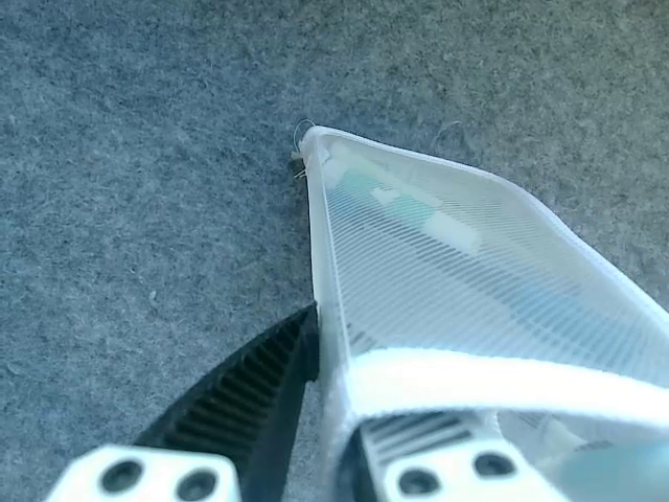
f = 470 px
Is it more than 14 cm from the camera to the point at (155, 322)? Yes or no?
Yes

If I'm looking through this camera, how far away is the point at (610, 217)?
32.9 cm, roughly.

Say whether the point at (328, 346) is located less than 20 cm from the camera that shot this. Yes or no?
Yes

